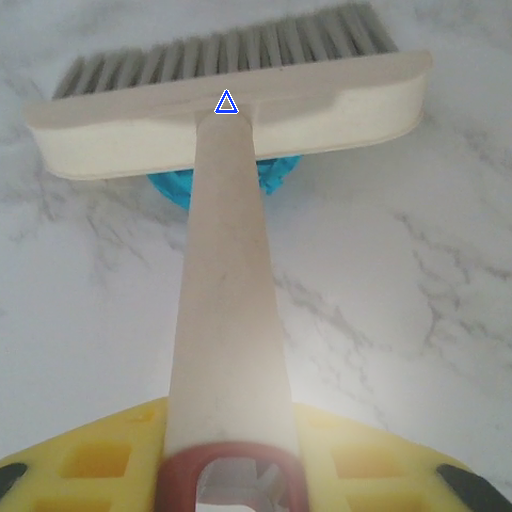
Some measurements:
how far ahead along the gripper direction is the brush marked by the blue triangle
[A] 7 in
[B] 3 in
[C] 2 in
B
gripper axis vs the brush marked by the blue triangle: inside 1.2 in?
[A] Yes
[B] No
B
